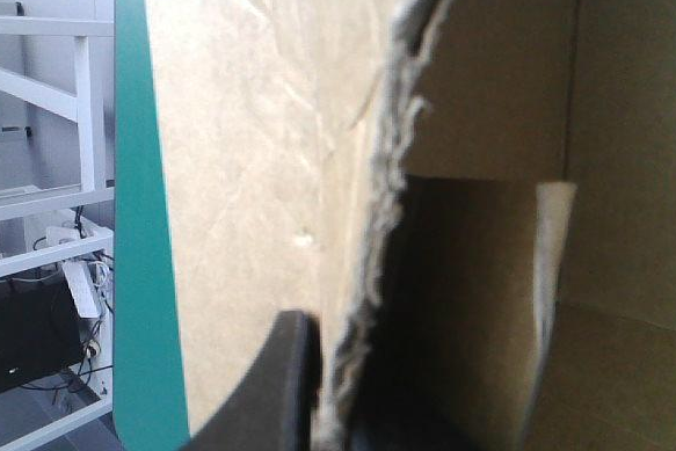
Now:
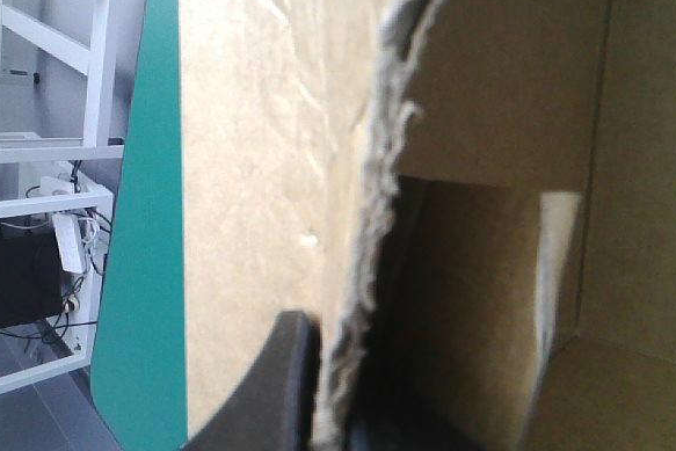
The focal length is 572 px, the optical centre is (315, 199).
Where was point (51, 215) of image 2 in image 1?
[60, 263]
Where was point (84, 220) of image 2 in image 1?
[93, 264]
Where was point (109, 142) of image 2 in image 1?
[107, 183]
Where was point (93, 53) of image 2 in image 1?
[79, 99]
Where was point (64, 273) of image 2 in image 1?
[81, 319]
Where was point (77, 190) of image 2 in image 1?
[82, 236]
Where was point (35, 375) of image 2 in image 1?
[66, 425]
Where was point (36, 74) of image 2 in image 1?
[28, 128]
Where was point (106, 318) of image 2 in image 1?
[118, 355]
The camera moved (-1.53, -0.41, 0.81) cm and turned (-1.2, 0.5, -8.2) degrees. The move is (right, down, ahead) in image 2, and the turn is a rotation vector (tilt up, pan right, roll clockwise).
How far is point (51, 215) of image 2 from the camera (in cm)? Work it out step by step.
In image 1: (60, 263)
Lens distortion: small
With the camera's turn undone = (60, 263) rotated by (1.2, -0.5, 8.2) degrees = (49, 214)
Parallax in x = 49 - 51 = -2 px, too small to triangulate
Depth: about 260.3 cm
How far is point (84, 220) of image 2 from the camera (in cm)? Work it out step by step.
In image 1: (93, 264)
Lens distortion: small
With the camera's turn undone = (93, 264) rotated by (1.2, -0.5, 8.2) degrees = (81, 219)
Parallax in x = 81 - 84 = -3 px, too small to triangulate
Depth: about 255.9 cm
